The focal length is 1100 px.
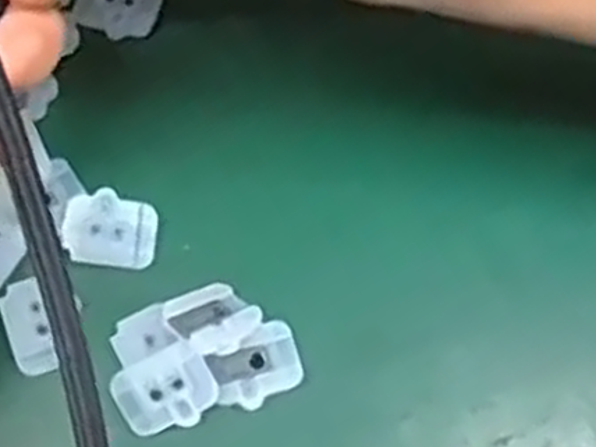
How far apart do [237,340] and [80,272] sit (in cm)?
4.1

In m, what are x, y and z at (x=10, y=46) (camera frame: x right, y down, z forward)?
(-0.056, -0.034, 0.209)

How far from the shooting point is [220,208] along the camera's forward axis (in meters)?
0.264

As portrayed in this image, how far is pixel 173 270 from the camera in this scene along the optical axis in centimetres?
25.8

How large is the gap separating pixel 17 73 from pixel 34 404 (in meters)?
0.086

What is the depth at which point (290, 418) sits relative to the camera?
0.855 ft

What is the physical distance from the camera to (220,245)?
262mm

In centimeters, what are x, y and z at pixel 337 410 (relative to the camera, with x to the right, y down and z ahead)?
(0.9, 4.3, 26.2)

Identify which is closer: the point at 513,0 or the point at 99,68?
the point at 513,0

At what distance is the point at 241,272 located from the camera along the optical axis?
0.262 meters

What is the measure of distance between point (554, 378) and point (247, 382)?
0.071 m

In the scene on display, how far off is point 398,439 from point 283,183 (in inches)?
2.57

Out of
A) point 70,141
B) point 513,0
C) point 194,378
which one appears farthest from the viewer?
point 70,141

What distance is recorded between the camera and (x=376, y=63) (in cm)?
27.2

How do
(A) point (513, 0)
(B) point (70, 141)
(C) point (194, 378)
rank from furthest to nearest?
(B) point (70, 141), (C) point (194, 378), (A) point (513, 0)

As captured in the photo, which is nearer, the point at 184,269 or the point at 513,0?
the point at 513,0

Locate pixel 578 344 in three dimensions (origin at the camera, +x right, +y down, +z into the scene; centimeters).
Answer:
(6.4, 2.8, 26.4)

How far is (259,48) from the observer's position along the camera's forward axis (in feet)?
0.905

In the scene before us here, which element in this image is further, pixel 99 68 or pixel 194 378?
pixel 99 68

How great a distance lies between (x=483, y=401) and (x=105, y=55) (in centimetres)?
12.4

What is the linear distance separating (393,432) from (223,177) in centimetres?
7.1

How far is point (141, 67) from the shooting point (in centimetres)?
27.4

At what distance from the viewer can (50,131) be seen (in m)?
0.265
